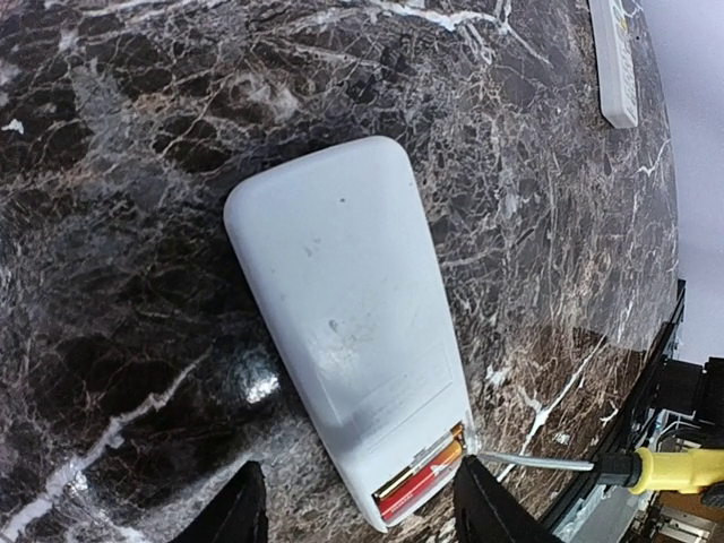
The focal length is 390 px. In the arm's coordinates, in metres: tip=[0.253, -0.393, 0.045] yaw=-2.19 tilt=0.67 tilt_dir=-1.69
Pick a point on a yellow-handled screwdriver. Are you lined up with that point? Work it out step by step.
Yellow-handled screwdriver: at (652, 468)
Where the gripper would land if lowered straight down: (333, 455)
Offset right in the image ≈ 0.096 m
Offset up in the image ≈ -0.024 m
Image right, in the arm's axes = (cos(yaw), sin(yaw)) = (cos(-2.19), sin(-2.19)) = (-0.580, -0.814)
Image up, in the arm's axes = (-sin(yaw), cos(yaw)) = (0.814, -0.580)
Move = offset right × image right + offset up × image up = 0.096 × (-0.580, -0.814) + (-0.024) × (0.814, -0.580) = (-0.075, -0.064) m
Target = tip + move = (0.253, -0.393) + (-0.075, -0.064) = (0.178, -0.457) m
Length of the move = √((-0.075)² + (-0.064)²) = 0.099 m
Lined up (within 0.02 m)? 0.099 ≥ 0.02, so no
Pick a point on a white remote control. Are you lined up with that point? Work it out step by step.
White remote control: at (619, 104)
Where the gripper would land if lowered straight down: (333, 455)
Offset right in the image ≈ 0.225 m
Offset up in the image ≈ 0.150 m
Image right, in the arm's axes = (cos(yaw), sin(yaw)) = (cos(-2.19), sin(-2.19)) = (-0.580, -0.814)
Image up, in the arm's axes = (-sin(yaw), cos(yaw)) = (0.814, -0.580)
Move = offset right × image right + offset up × image up = 0.225 × (-0.580, -0.814) + 0.150 × (0.814, -0.580) = (-0.008, -0.270) m
Target = tip + move = (0.253, -0.393) + (-0.008, -0.270) = (0.245, -0.663) m
Length of the move = √((-0.008)² + (-0.270)²) = 0.270 m
Lined up (within 0.02 m)? 0.270 ≥ 0.02, so no
